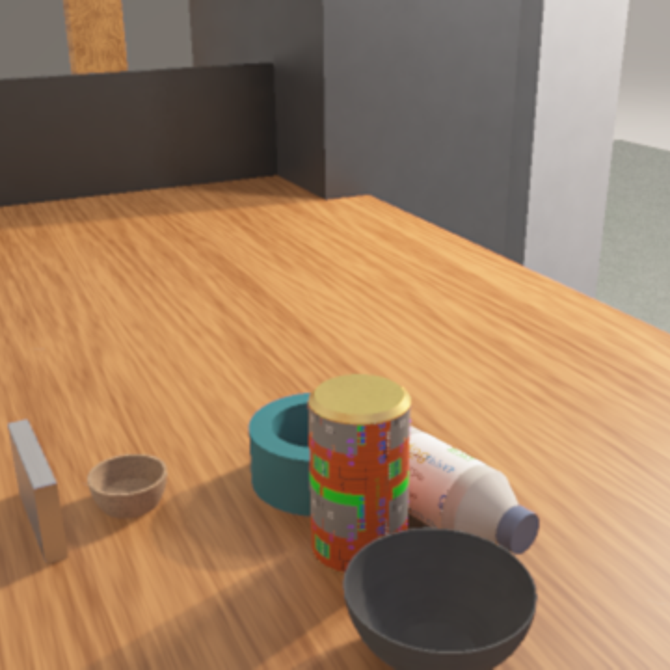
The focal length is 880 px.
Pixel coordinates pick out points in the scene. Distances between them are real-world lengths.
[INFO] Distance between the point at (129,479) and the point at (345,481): 0.216 m
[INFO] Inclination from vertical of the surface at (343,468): 0 deg
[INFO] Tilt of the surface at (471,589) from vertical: 39 deg
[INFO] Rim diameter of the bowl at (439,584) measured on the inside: 0.107 m
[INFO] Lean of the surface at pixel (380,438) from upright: 0 deg
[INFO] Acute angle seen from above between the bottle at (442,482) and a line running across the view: 50 deg
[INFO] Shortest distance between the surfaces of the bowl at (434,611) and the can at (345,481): 0.021 m
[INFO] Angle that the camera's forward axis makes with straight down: 67 deg
